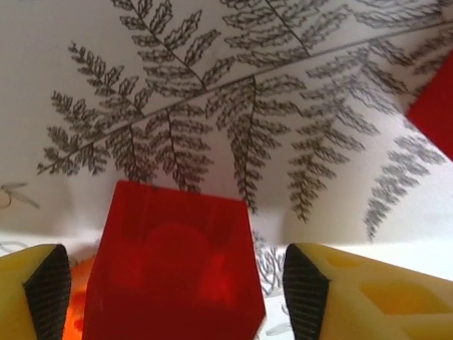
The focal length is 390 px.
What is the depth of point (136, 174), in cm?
9.2
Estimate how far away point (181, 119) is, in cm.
8.5
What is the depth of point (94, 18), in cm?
7.6
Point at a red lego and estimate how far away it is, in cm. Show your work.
Location: (175, 289)
Edges: (93, 264), (259, 288)
Span in pixels = √((259 − 93)² + (288 − 264)²) = 168 px
Actual span ≈ 3.2 cm
Distance from the camera = focal length × actual span ÷ span in pixels = 390 × 3.2 ÷ 168 = 7.4 cm
